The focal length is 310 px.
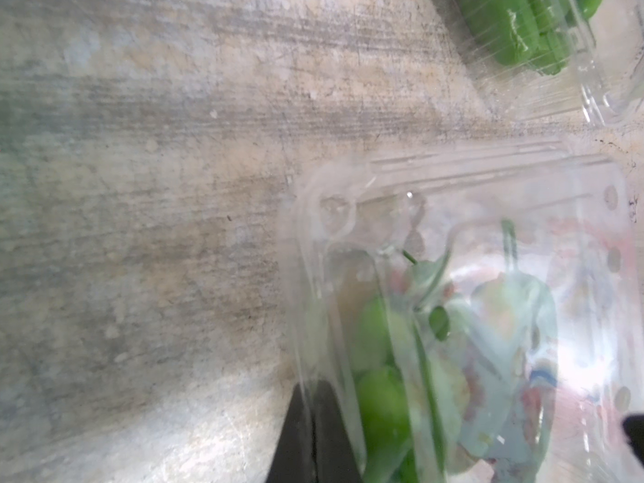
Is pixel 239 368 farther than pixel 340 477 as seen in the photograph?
Yes

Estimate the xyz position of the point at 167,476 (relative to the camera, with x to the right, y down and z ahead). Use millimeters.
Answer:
(-57, 80, 115)

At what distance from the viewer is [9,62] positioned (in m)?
0.091

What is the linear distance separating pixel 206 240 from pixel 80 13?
0.082m

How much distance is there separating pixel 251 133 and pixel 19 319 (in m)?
0.096

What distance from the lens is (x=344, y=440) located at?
2.84 inches

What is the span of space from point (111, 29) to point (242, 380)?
0.130 meters

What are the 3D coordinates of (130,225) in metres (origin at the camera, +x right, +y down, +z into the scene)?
(-0.068, -0.005, 0.107)

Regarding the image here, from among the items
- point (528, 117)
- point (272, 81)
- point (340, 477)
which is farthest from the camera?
point (528, 117)

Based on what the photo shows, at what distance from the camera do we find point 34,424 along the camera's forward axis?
0.097m

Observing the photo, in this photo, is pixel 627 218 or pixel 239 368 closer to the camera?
pixel 239 368

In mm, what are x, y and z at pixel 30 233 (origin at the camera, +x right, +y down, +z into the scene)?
(-92, -3, 95)

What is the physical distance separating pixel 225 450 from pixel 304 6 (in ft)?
0.585

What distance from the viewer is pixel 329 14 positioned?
0.456 ft

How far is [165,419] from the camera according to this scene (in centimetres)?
11.4

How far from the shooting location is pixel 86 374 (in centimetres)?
10.3

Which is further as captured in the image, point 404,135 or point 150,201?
point 404,135

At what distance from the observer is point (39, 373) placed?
0.097m

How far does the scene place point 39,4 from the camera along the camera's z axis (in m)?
0.093

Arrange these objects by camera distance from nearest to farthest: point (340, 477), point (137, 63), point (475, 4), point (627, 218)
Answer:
point (340, 477)
point (137, 63)
point (475, 4)
point (627, 218)

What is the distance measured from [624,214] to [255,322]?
33.3 cm

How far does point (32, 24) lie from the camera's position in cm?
9.3

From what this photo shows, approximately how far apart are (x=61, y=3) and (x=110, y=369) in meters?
0.115
